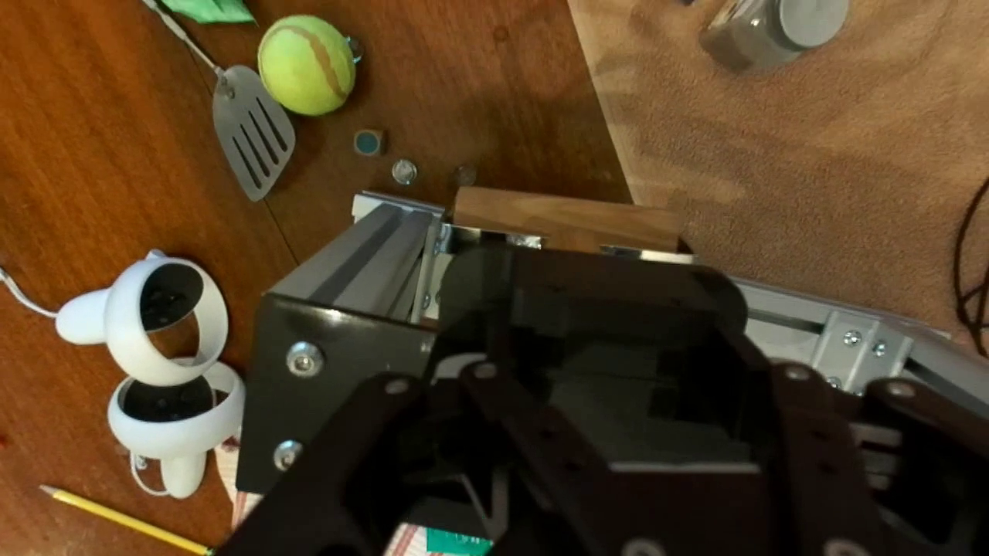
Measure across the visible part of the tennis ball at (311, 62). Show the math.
Real size ≈ 6.2 cm
Endpoints: (262, 82), (349, 47)
Apparent size = √((349 - 262)² + (82 - 47)²) = 94 px
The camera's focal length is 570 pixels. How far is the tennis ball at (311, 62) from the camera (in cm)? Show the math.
Depth = focal length × real size / apparent size = 570 × 6.2 / 94 = 37.6 cm
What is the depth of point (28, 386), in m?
0.492
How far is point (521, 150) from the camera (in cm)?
44.3
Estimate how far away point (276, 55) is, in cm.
36.8
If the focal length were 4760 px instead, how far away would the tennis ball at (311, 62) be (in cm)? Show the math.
Depth = focal length × real size / apparent size = 4760 × 6.2 / 94 = 314.0 cm
